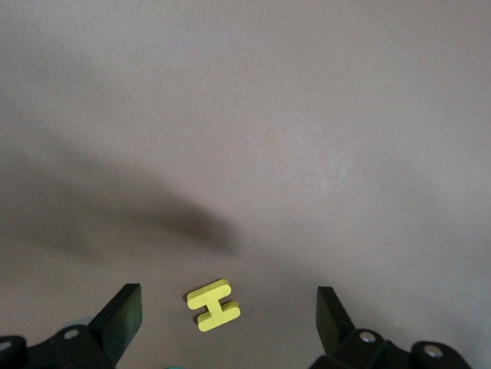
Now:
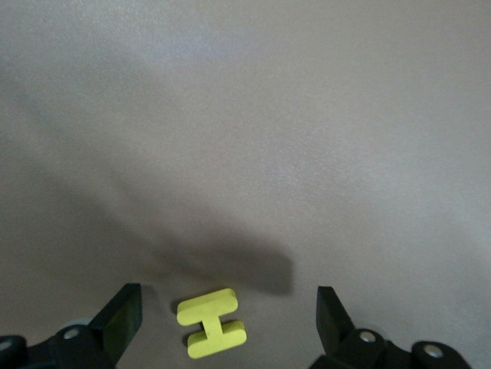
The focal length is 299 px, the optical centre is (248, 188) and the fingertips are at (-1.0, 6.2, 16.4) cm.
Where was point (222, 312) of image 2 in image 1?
[220, 297]
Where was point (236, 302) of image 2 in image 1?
[230, 289]
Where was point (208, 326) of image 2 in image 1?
[211, 308]
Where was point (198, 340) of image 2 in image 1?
[205, 318]
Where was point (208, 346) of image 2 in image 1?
[213, 321]
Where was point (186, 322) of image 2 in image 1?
[194, 307]
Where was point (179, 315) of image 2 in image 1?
[189, 303]
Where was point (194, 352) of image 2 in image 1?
[203, 327]
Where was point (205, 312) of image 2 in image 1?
[208, 298]
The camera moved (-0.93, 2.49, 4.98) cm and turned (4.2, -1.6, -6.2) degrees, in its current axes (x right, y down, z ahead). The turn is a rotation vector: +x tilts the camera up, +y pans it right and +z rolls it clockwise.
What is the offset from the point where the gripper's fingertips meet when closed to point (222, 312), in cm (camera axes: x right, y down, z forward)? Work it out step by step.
In image 1: (220, 297)
Lens distortion: small
Corrected for the turn = (220, 297) rotated by (-4.2, 1.6, 6.2) degrees = (215, 319)
Disparity in x = 215 − 222 = -7 px, too small to triangulate
Depth by eye ≈ 15.3 cm
Right of the camera = (x − centre x) × depth ÷ focal length = (222 − 248) × 15.3 ÷ 299 = -1.3 cm
Down from the camera = (y − centre y) × depth ÷ focal length = (312 − 188) × 15.3 ÷ 299 = 6.3 cm
Offset = (right, down, depth) − fingertips = (-1.3, 6.3, 15.3) − (-1.0, 6.2, 16.4) = (-0.3, 0.1, -1.1) cm
Would the fingertips close on that exact spot? yes
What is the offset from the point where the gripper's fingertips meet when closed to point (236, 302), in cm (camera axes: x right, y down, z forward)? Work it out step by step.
In image 1: (230, 289)
Lens distortion: small, but the point shifts too little to triangulate reliably
Depth by eye ≈ 15.4 cm
Right of the camera = (x − centre x) × depth ÷ focal length = (236 − 248) × 15.4 ÷ 299 = -0.6 cm
Down from the camera = (y − centre y) × depth ÷ focal length = (302 − 188) × 15.4 ÷ 299 = 5.9 cm
Offset = (right, down, depth) − fingertips = (-0.6, 5.9, 15.4) − (-1.0, 6.2, 16.4) = (0.4, -0.3, -1.0) cm
Would the fingertips close on that exact spot? yes
